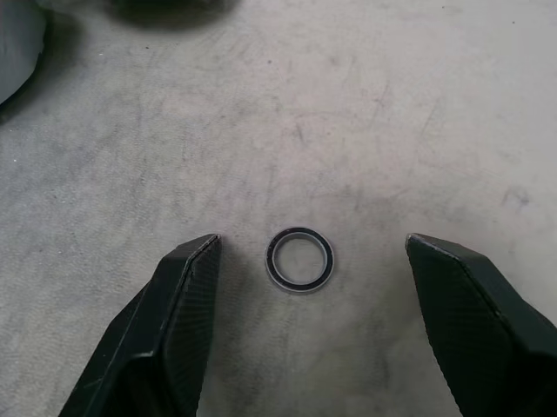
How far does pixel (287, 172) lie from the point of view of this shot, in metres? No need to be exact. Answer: 0.12 m
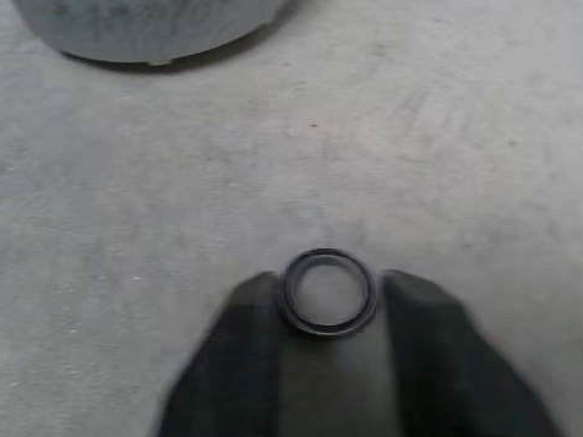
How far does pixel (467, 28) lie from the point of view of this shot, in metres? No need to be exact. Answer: 0.14 m
